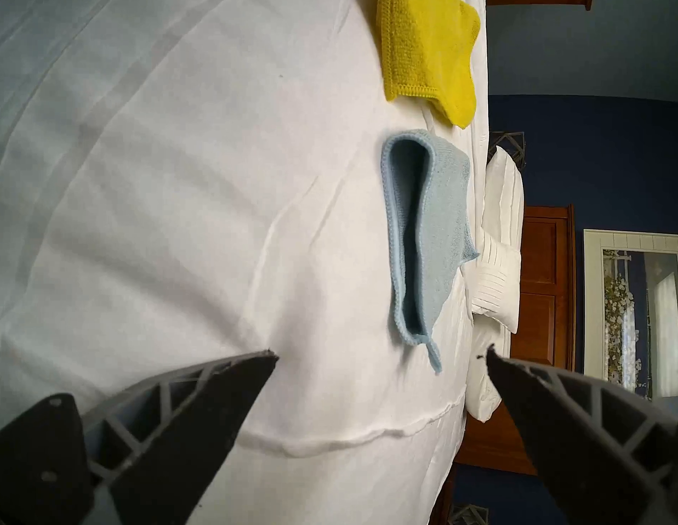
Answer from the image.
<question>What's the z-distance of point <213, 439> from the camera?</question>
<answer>I'd estimate 3.3 in.</answer>
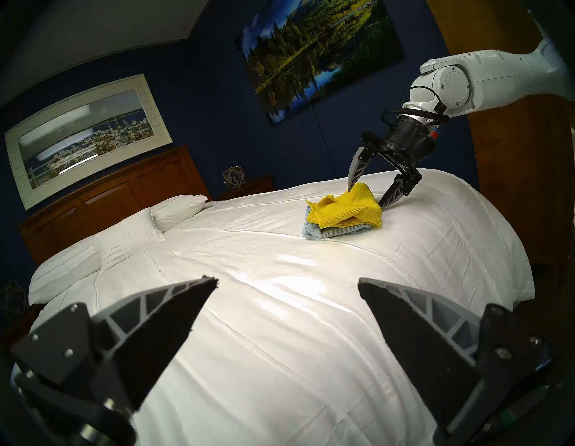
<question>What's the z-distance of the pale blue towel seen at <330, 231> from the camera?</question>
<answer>I'd estimate 16.6 in.</answer>
